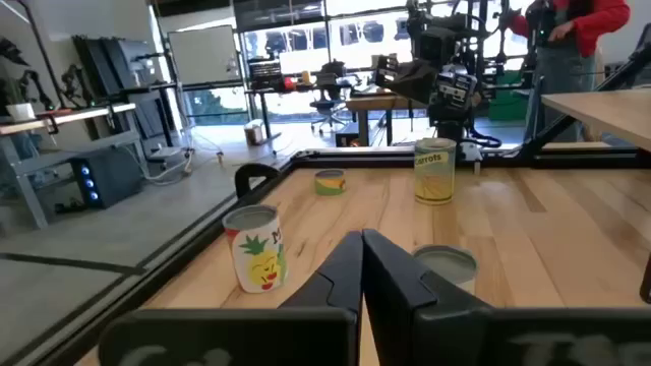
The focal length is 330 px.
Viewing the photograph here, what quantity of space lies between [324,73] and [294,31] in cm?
60.7

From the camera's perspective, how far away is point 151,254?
218.1cm

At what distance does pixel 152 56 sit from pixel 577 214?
4720 mm

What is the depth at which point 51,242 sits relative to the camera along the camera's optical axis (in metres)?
2.51

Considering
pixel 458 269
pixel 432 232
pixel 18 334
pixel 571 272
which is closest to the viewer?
pixel 458 269

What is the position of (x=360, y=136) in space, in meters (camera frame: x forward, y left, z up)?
(2.132, -0.204, 0.321)

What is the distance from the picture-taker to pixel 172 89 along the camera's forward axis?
175.22 inches

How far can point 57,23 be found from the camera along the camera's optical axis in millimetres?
3387

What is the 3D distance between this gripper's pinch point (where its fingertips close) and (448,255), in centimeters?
24.7

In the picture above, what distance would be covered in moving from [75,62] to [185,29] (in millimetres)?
1254

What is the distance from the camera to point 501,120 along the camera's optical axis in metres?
3.67

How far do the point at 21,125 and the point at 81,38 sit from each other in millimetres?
1394

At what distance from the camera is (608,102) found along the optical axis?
0.49 meters

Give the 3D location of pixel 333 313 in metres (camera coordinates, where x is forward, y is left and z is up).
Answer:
(0.036, 0.000, -0.014)

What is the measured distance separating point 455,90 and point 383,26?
3.54 metres

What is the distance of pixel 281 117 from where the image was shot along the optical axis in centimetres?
474.8

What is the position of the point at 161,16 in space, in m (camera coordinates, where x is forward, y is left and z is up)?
(4.136, 2.124, 2.151)

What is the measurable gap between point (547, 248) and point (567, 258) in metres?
0.03

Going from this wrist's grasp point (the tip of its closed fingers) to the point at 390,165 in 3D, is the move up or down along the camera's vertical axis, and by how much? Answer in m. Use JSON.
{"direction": "up", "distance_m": 0.068}

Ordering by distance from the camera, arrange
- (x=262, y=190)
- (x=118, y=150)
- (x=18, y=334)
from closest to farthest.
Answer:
(x=262, y=190) < (x=18, y=334) < (x=118, y=150)

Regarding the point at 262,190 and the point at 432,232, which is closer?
the point at 432,232

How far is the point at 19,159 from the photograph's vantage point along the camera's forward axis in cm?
294.8

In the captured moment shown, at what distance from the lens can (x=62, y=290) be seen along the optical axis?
1.90 metres

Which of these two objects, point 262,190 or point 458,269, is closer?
point 458,269

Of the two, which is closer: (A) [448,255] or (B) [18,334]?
(A) [448,255]

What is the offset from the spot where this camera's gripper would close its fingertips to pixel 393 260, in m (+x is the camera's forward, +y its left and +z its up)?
(-0.029, -0.006, 0.001)

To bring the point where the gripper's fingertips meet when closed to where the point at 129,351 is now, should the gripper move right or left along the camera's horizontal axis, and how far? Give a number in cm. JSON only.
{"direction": "left", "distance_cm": 3.3}
